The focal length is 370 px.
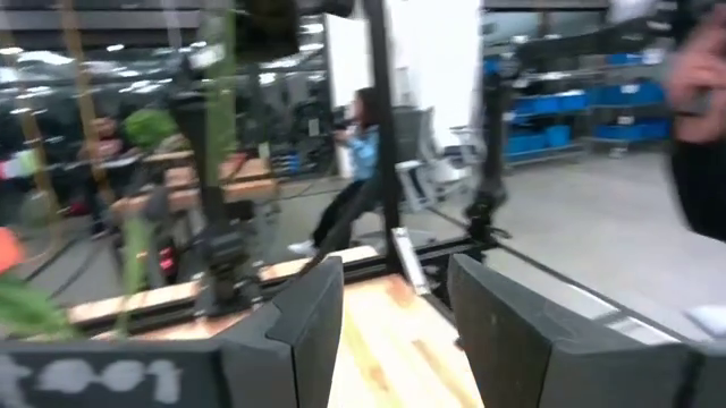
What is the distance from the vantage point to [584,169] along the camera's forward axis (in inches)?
203.13

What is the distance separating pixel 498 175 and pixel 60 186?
4.160 m

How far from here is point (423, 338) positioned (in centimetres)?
60.8

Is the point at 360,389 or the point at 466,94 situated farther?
the point at 466,94

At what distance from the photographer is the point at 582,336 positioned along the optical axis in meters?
0.060

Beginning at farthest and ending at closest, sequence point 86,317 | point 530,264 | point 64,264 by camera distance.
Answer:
point 64,264 → point 530,264 → point 86,317

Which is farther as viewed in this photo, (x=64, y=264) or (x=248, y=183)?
(x=64, y=264)

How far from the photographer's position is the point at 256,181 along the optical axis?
77.54 inches

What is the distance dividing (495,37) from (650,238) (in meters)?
3.150

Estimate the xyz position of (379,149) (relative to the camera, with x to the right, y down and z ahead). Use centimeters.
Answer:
(2.9, -12.0, 75.6)

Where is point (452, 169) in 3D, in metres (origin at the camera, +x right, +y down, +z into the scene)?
(0.937, -0.411, 3.977)

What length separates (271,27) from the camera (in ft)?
1.218

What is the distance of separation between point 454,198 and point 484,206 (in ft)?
10.691

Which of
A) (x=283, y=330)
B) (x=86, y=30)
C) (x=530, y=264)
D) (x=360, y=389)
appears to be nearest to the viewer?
(x=283, y=330)

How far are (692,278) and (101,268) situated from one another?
14.136 feet

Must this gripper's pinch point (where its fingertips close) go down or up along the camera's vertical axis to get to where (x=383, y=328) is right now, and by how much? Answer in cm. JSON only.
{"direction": "down", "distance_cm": 19.3}

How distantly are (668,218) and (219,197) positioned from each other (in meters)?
4.029

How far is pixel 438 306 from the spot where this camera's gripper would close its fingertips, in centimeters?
62.2

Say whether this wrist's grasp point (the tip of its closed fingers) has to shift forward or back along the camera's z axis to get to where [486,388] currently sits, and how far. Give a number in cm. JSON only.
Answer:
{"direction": "back", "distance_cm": 2.8}

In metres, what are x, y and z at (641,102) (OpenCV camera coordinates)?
(3.893, -1.480, 5.121)

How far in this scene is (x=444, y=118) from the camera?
4.059 meters

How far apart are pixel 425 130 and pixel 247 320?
12.575 ft

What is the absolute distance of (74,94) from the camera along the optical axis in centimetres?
352.2

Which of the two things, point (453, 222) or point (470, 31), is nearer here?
point (453, 222)

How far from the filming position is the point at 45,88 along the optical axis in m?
3.445

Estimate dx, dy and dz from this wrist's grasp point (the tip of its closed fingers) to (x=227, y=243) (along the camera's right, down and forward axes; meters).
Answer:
(-0.264, 0.047, 0.565)

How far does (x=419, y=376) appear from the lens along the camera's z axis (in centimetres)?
52.4
